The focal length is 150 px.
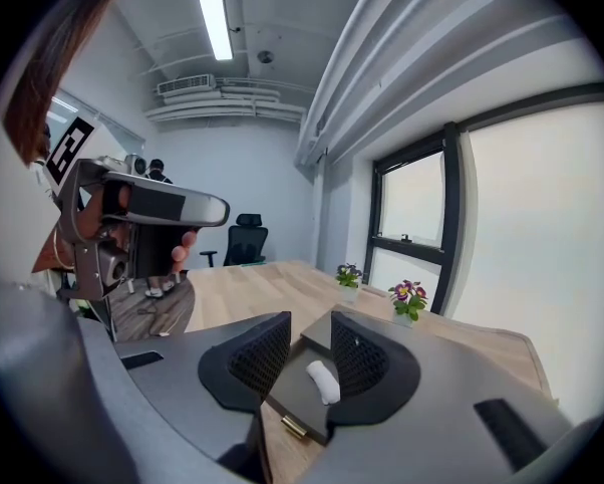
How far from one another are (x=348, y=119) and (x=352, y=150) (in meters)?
0.47

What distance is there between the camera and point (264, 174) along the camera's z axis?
98.72 inches

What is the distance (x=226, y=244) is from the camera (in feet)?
8.38

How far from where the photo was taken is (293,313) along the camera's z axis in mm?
482

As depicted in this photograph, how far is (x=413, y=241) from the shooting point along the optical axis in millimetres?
1094

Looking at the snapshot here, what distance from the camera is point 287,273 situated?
88.4 centimetres

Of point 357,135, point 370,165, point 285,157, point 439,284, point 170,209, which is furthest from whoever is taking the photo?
point 285,157

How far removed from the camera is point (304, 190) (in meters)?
2.66

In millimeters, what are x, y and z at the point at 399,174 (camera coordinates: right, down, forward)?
(933, -646, 1214)

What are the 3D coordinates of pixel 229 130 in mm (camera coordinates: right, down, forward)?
(-1374, -2088, 2282)

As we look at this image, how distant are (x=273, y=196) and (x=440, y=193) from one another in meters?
2.37

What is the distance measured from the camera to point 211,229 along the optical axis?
8.114ft

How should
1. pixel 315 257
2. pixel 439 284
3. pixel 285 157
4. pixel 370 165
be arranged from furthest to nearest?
1. pixel 285 157
2. pixel 315 257
3. pixel 370 165
4. pixel 439 284

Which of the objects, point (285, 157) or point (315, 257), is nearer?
point (315, 257)

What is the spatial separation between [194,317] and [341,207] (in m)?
1.78

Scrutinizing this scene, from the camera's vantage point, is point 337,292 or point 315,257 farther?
point 315,257

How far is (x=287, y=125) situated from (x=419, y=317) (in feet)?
10.76

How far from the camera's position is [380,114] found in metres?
0.95

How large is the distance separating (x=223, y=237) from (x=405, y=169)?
2.80 metres

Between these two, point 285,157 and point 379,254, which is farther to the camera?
point 285,157

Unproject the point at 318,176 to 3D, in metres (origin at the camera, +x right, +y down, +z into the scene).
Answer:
(0.244, -0.977, 2.121)

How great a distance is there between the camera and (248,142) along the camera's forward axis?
2.37 m

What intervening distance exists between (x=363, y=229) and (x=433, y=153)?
1016mm
